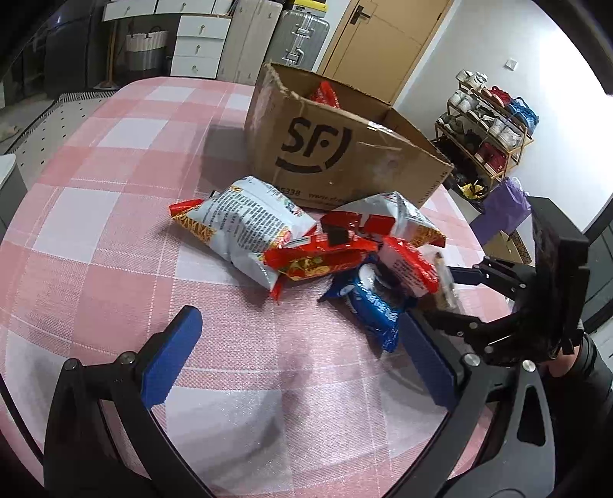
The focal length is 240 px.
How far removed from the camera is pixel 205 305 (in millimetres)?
178

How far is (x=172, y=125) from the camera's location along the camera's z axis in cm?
32.0

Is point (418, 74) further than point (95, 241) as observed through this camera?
Yes

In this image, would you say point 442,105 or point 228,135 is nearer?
point 228,135

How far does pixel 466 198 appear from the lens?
1.381 m

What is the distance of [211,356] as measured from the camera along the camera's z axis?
0.154m

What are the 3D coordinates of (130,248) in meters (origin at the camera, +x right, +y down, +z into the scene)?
(-0.156, 0.001, 0.182)

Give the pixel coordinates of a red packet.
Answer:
[318, 261]

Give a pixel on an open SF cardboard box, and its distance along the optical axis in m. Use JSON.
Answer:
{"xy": [345, 153], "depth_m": 0.217}

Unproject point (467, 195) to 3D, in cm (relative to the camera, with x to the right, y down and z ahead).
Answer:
(129.2, -39.7, 143.7)

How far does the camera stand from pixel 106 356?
121mm

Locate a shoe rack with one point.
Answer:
(487, 126)

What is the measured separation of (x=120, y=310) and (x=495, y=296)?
1.905ft

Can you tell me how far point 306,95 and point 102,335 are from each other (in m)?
0.410

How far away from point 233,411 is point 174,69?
2.444 metres

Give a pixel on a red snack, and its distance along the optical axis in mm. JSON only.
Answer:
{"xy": [326, 96], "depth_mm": 280}

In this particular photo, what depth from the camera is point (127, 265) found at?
0.172 m

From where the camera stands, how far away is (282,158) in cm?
21.4

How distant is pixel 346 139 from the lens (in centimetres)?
20.4

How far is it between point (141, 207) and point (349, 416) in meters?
0.283

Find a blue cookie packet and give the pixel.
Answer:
[376,307]
